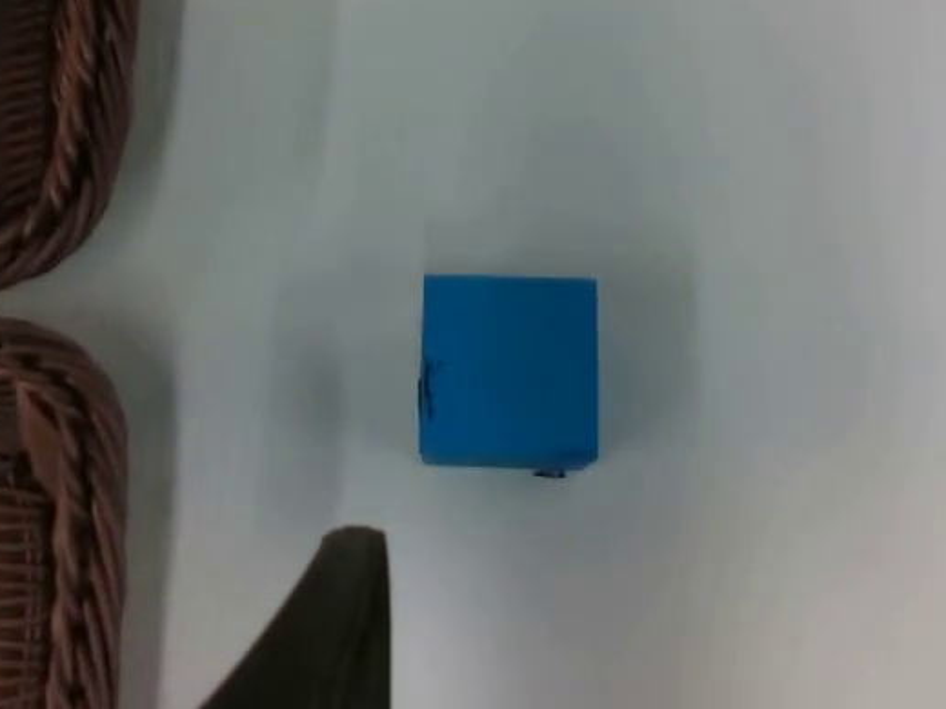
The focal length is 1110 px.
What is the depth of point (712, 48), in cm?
37.2
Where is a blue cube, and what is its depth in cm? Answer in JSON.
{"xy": [508, 380], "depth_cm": 29.9}
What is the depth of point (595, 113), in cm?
36.8
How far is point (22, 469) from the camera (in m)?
0.33
